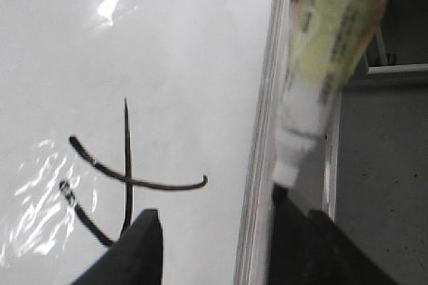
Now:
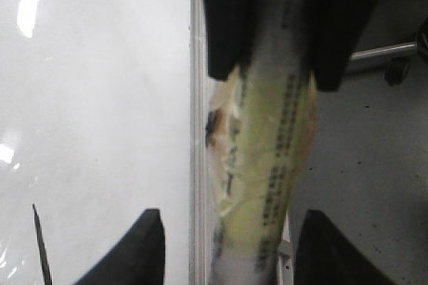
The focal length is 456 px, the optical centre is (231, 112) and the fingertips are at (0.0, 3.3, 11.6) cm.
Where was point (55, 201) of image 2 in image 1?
[142, 101]
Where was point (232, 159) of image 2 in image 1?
out of view
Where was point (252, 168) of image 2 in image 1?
[329, 6]
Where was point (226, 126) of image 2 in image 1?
out of view
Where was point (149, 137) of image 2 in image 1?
[226, 68]
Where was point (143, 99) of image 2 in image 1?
[225, 34]
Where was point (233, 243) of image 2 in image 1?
[303, 74]
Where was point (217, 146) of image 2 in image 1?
out of view
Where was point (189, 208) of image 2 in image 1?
[252, 137]
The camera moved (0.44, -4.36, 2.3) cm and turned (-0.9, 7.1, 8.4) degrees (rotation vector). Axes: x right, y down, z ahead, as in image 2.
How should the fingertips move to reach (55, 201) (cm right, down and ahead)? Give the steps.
Same point in image 1: (142, 101)
Lens distortion: small
With the camera's turn undone = (142, 101) rotated by (0.9, -7.1, -8.4) degrees = (81, 111)
Parallax in y = 111 - 201 = -90 px
Pixels from centre = 111 - 112 = -1 px
Depth = (focal length × move down - pixels from centre × move ahead) / parallax = (456 × (-4.36) - (-1) × 2.3) / (-90) = (-1988.16 - (-2.3)) / (-90) = -1985.86 / (-90) = 22.1 cm
Right of the camera = (x - centre x) × depth / focal length = (55 - 231) × 22.1 / 456 = -8.5 cm
Down from the camera = (y - centre y) × depth / focal length = (201 - 112) × 22.1 / 456 = 4.3 cm
From the fingertips = (right, down, depth) - fingertips = (-8.5, 4.3, 22.1) - (0.0, 3.3, 11.6) = (-8.5, 1.0, 10.5) cm
Between the fingers? no
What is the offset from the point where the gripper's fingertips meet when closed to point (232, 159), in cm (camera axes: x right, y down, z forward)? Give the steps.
Same point in image 1: out of view, so can't triangulate
Depth by eye ≈ 10.0 cm
Right of the camera = (x - centre x) × depth / focal length = (232 - 231) × 10.0 / 456 = 0.0 cm
Down from the camera = (y - centre y) × depth / focal length = (159 - 112) × 10.0 / 456 = 1.0 cm
From the fingertips = (right, down, depth) - fingertips = (0.0, 1.0, 10.0) - (0.0, 3.3, 11.6) = (0.0, -2.3, -1.6) cm
Between the fingers? no
